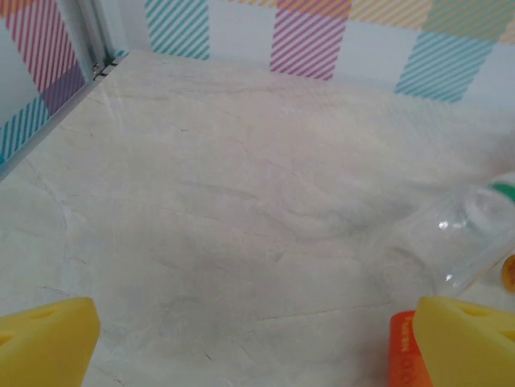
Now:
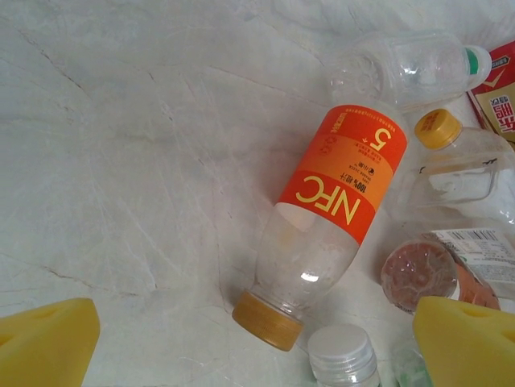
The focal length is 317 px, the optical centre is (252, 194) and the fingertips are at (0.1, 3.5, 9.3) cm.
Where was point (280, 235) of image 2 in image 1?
out of view
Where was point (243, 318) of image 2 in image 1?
out of view
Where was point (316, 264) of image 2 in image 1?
out of view
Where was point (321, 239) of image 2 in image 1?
out of view
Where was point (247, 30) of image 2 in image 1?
[281, 268]
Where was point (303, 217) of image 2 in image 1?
out of view
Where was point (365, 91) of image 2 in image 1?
[417, 278]
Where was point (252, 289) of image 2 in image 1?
out of view
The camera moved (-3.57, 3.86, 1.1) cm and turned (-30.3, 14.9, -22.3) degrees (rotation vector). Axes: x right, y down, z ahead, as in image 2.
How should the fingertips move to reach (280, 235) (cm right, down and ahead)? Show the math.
In image 1: out of view, so can't triangulate
Depth ≈ 18.3 cm
Right of the camera = (x - centre x) · depth / focal length = (280 - 252) · 18.3 / 317 = 1.6 cm
Down from the camera = (y - centre y) · depth / focal length = (235 - 194) · 18.3 / 317 = 2.4 cm
Offset = (right, down, depth) - fingertips = (1.6, 2.4, 18.3) - (0.1, 3.5, 9.3) = (1.5, -1.1, 9.0) cm
Would the fingertips close on that exact spot? no
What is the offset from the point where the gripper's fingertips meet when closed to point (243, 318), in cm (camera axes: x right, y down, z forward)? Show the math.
In image 1: out of view, so can't triangulate
Depth ≈ 17.4 cm
Right of the camera = (x - centre x) · depth / focal length = (243 - 252) · 17.4 / 317 = -0.5 cm
Down from the camera = (y - centre y) · depth / focal length = (318 - 194) · 17.4 / 317 = 6.8 cm
Offset = (right, down, depth) - fingertips = (-0.5, 6.8, 17.4) - (0.1, 3.5, 9.3) = (-0.6, 3.3, 8.1) cm
Would the fingertips close on that exact spot? no
